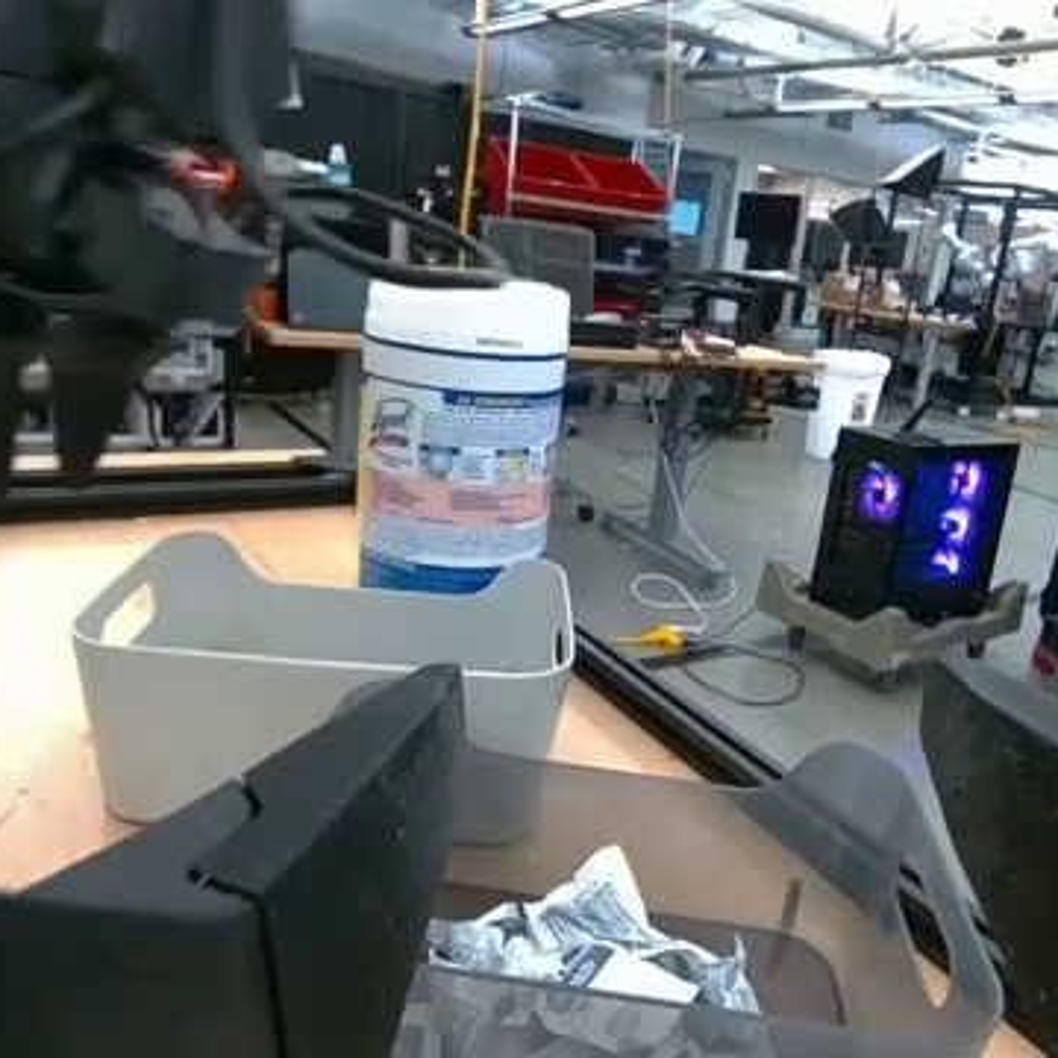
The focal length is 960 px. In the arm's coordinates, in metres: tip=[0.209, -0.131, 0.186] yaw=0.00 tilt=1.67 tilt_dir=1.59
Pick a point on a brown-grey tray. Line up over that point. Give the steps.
Brown-grey tray: pixel (747, 853)
Going straight down, the gripper lands: below the picture
Offset right in the picture ≈ 0.071 m
Offset up in the picture ≈ 0.244 m
Picture right, in the arm's axes = (cos(yaw), sin(yaw)) = (cos(0.00), sin(0.00)) = (1.000, 0.000)
Picture up, in the arm's axes = (-sin(yaw), cos(yaw)) = (0.000, 1.000)
Move = offset right × picture right + offset up × picture up = 0.071 × (1.000, 0.000) + 0.244 × (0.000, 1.000) = (0.071, 0.244) m
New position = tip + move = (0.209, -0.131) + (0.071, 0.244) = (0.280, 0.113) m
Length of the move = √(0.071² + 0.244²) = 0.254 m
Lined up before moving (within 0.02 m)? 0.254 ≥ 0.02, so no
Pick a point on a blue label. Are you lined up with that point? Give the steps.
Blue label: pixel (462, 427)
Going straight down, the gripper lands: below the picture
Offset right in the picture ≈ -0.079 m
Offset up in the picture ≈ 0.391 m
Picture right, in the arm's axes = (cos(yaw), sin(yaw)) = (cos(0.00), sin(0.00)) = (1.000, 0.000)
Picture up, in the arm's axes = (-sin(yaw), cos(yaw)) = (0.000, 1.000)
Move = offset right × picture right + offset up × picture up = -0.079 × (1.000, 0.000) + 0.391 × (0.000, 1.000) = (-0.079, 0.391) m
New position = tip + move = (0.209, -0.131) + (-0.079, 0.391) = (0.130, 0.260) m
Length of the move = √((-0.079)² + 0.391²) = 0.399 m
Lined up (within 0.02 m)? 0.399 ≥ 0.02, so no
